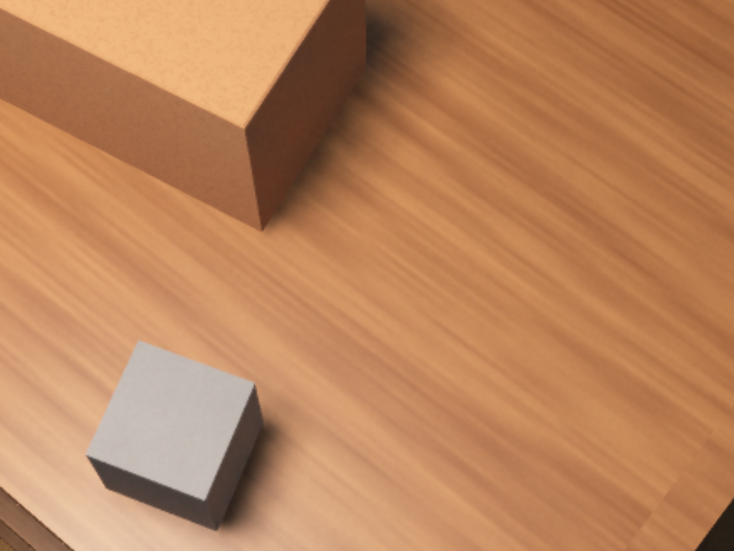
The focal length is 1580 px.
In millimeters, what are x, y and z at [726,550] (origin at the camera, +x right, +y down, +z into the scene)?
(207, 158, 923)

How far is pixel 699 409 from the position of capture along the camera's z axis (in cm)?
51.3

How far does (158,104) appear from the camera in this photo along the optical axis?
1.597 feet

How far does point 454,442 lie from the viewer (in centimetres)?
50.9

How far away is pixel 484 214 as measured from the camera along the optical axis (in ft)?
1.77

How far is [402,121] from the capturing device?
21.83 inches

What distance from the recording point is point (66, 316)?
1.730 ft

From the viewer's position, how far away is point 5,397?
51.6 cm

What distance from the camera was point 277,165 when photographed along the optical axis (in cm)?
51.8

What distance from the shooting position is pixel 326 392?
0.52 m
